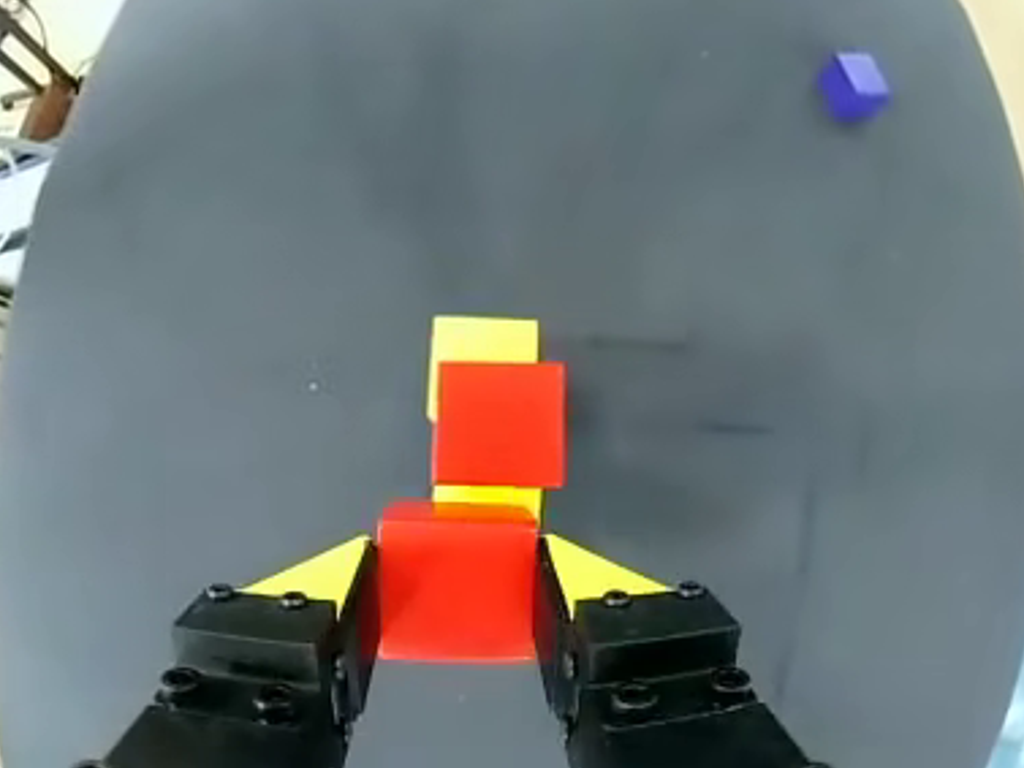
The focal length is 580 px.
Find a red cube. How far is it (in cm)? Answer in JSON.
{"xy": [498, 411], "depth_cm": 13.5}
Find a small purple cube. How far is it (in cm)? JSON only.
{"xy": [854, 85], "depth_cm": 24.9}
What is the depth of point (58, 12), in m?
1.193
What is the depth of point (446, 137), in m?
0.279
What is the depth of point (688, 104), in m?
0.278
